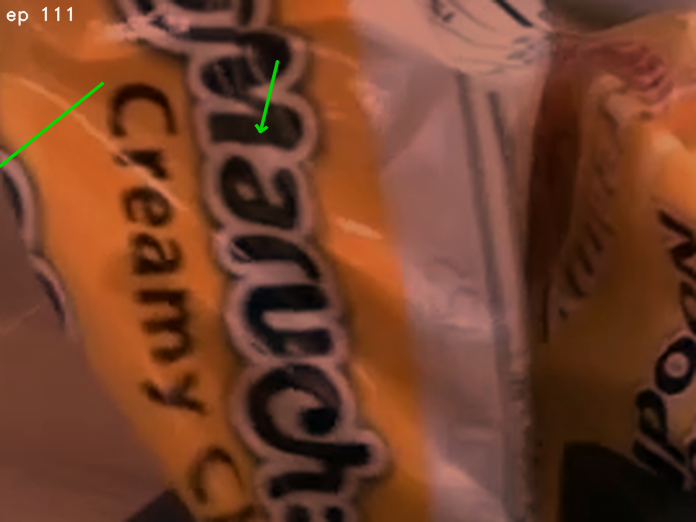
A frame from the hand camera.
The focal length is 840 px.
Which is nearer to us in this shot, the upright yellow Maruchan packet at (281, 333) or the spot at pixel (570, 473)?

Looks like the upright yellow Maruchan packet at (281, 333).

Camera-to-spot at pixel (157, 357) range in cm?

Somewhere near 6.9 cm.

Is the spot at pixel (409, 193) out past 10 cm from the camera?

No.

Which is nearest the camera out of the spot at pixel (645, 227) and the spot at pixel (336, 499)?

That would be the spot at pixel (336, 499).

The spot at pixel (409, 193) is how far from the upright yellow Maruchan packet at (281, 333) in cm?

Somewhere around 1.6 cm.

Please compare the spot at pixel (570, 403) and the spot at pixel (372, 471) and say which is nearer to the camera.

The nearer one is the spot at pixel (372, 471).

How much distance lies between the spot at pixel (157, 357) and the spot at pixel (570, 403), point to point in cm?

Approximately 5.7 cm.

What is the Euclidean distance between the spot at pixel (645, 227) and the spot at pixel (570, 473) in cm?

Around 3.2 cm, point to point.

